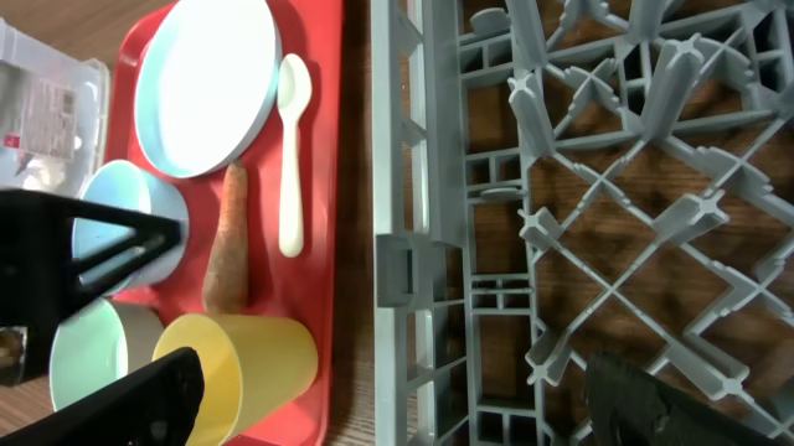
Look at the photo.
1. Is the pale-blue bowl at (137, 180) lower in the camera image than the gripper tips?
no
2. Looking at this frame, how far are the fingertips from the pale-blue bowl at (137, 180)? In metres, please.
about 0.347 metres
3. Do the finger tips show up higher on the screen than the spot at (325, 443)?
yes
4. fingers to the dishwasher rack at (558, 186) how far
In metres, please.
about 0.172 metres
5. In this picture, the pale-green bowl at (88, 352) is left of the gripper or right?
left
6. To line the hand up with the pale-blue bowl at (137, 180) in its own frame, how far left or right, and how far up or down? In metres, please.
0.226 metres left / 0.041 metres down
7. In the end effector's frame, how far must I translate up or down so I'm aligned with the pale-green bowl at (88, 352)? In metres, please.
0.198 metres down
